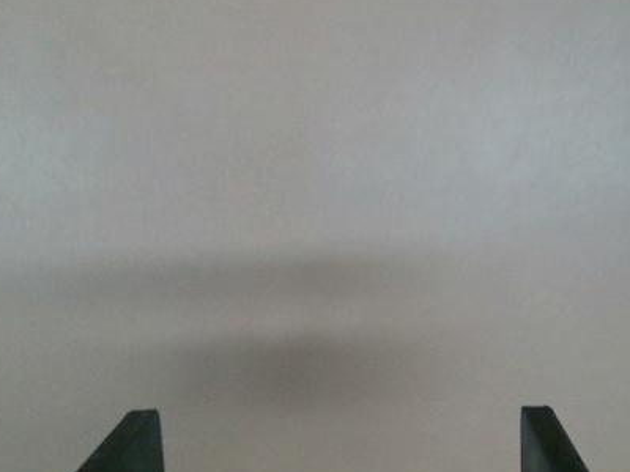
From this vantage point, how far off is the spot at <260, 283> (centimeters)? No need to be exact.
It's roughly 46 cm from the lens.

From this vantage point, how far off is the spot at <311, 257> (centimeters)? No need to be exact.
It's roughly 45 cm from the lens.

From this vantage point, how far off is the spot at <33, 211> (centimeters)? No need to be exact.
It's roughly 49 cm from the lens.

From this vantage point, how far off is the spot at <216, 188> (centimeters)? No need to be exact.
It's roughly 46 cm from the lens.

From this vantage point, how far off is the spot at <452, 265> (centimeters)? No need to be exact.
It's roughly 43 cm from the lens.

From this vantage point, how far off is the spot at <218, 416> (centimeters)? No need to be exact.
It's roughly 47 cm from the lens.

